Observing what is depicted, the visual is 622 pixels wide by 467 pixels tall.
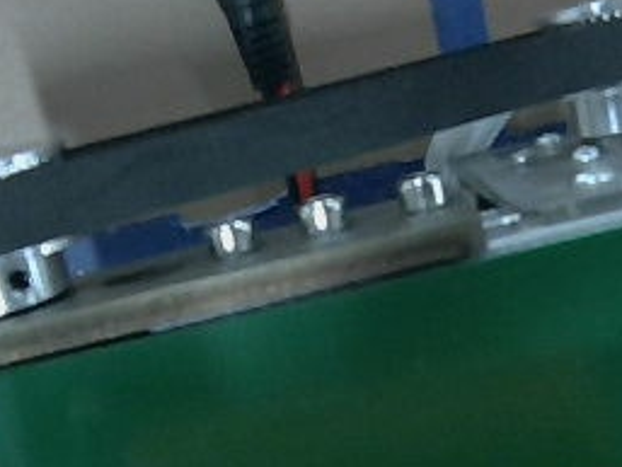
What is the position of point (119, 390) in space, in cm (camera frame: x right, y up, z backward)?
(-2.7, -2.2, -15.8)

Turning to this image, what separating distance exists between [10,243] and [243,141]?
0.116ft

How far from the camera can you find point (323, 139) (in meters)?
0.166

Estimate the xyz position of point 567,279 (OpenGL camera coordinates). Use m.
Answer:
(0.036, -0.007, -0.159)

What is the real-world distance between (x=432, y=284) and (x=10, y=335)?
0.059 meters

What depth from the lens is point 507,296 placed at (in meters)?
0.159

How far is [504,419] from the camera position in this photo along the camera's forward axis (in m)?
0.163

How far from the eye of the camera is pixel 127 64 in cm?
22.0

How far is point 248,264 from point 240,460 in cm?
2.9

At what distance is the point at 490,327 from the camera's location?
6.28 inches

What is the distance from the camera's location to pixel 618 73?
18.1cm

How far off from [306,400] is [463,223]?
0.034 m

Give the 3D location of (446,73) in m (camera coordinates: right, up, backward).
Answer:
(0.021, 0.024, -0.173)

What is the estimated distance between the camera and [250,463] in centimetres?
16.2

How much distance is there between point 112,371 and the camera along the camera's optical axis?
15.7 cm

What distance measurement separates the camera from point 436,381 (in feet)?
0.527

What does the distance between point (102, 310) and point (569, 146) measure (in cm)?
8.4
